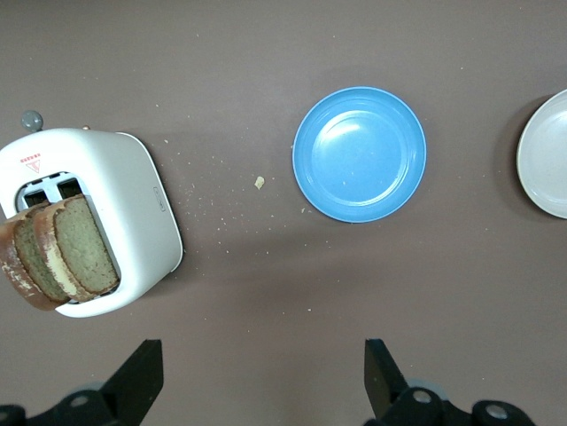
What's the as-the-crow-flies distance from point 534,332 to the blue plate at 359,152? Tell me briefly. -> It's about 0.426 metres.
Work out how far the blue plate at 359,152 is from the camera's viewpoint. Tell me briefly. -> Maybe 0.520 metres.
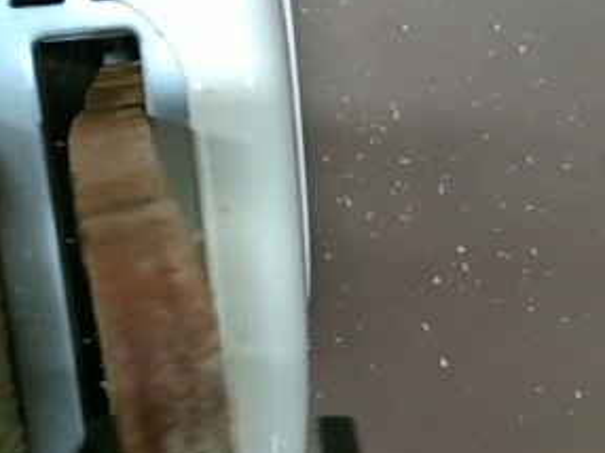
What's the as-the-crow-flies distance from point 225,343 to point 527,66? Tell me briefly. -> It's about 0.207 metres.
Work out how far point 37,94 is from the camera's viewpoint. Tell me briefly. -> Maybe 0.192 metres.
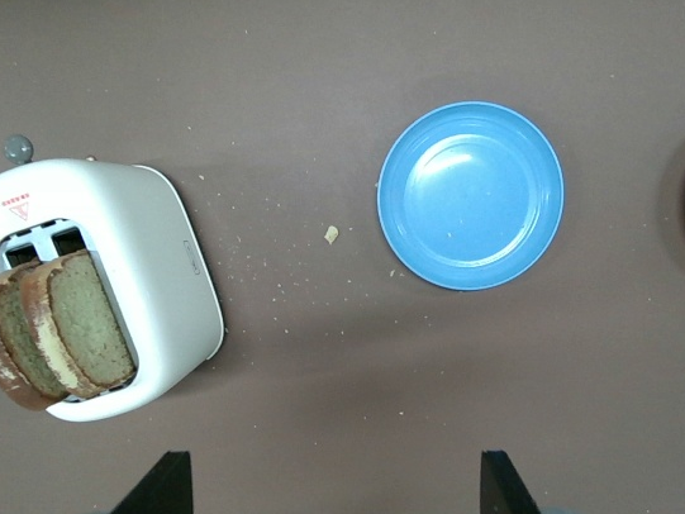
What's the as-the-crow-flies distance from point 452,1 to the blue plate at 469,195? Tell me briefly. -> It's about 0.204 metres.
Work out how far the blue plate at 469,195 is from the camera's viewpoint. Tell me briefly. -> Maybe 0.530 metres.
